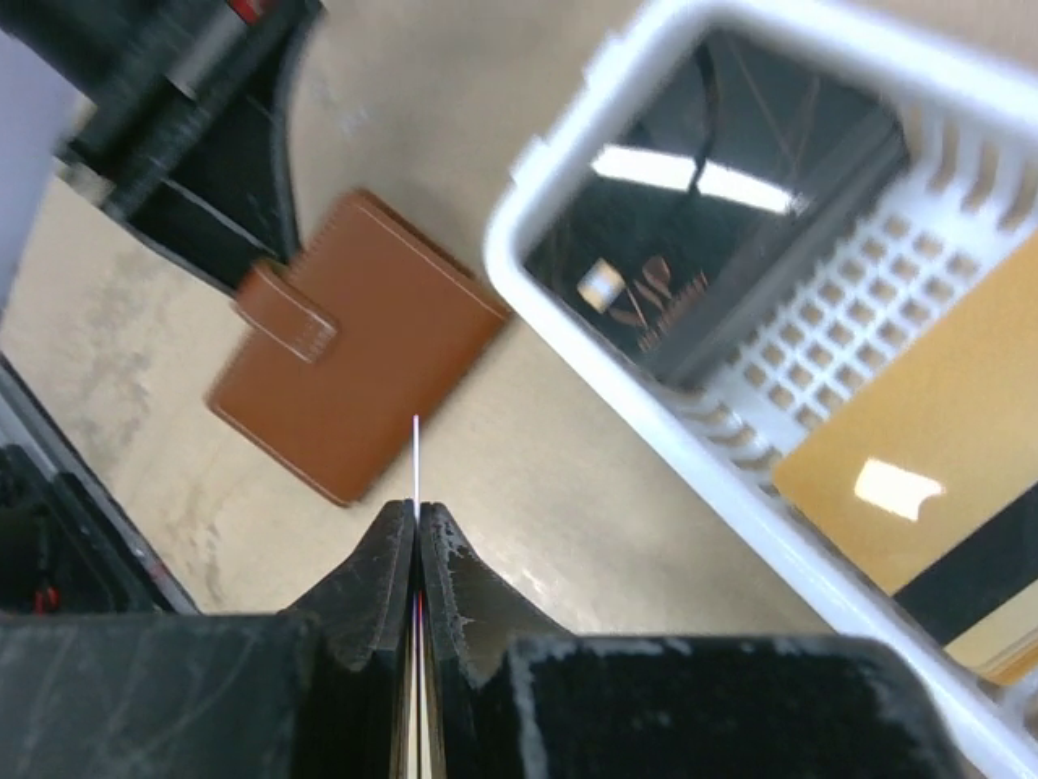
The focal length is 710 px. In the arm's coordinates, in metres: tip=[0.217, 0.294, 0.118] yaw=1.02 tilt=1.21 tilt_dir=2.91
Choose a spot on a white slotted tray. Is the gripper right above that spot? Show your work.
White slotted tray: at (1004, 129)
Going straight down, the gripper lands at: (619, 549)
Gap right in the picture ≈ 0.111 m
Gap up in the picture ≈ 0.079 m
Picture right, in the arm's axes = (cos(yaw), sin(yaw)) = (cos(1.02), sin(1.02)) = (0.523, 0.852)
Picture up, in the arm's axes = (-sin(yaw), cos(yaw)) = (-0.852, 0.523)
Move = gap right × picture right + gap up × picture up = 0.111 × (0.523, 0.852) + 0.079 × (-0.852, 0.523) = (-0.009, 0.136) m
Target = tip + move = (0.217, 0.294) + (-0.009, 0.136) = (0.208, 0.430) m
Length of the move = √((-0.009)² + 0.136²) = 0.136 m
Lined up (within 0.02 m)? 0.136 ≥ 0.02, so no
